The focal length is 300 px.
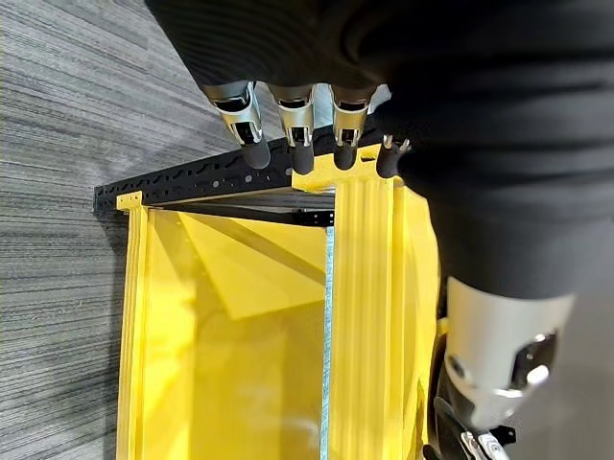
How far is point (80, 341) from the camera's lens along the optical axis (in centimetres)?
51.9

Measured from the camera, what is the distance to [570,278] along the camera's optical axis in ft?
0.20

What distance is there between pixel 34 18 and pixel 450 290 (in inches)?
27.39

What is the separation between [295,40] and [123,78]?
65.3 centimetres

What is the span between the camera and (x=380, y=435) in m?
0.19

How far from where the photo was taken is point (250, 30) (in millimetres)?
64

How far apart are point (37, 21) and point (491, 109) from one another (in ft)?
2.27

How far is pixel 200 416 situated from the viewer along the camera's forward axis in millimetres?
475

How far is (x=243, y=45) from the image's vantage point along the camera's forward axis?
69 mm

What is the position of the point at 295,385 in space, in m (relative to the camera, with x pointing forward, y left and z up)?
(0.659, 0.043, -0.306)

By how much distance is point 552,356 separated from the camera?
0.08 metres

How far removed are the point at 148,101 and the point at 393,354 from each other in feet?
2.12

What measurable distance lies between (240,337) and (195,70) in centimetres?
51.5

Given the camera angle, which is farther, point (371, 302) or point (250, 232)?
point (250, 232)

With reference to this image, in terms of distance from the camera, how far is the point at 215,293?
0.50 meters

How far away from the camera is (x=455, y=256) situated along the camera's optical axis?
69mm

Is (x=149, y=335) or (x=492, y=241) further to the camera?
(x=149, y=335)

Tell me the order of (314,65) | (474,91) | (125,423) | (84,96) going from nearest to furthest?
(474,91) < (314,65) < (125,423) < (84,96)

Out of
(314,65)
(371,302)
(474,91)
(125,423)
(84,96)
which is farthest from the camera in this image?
(84,96)

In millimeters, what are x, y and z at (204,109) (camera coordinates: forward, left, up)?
(677, 247, 308)

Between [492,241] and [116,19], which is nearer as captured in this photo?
[492,241]

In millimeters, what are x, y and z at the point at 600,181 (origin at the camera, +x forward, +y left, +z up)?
(49, -47, 11)

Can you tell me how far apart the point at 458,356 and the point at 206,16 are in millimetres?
105
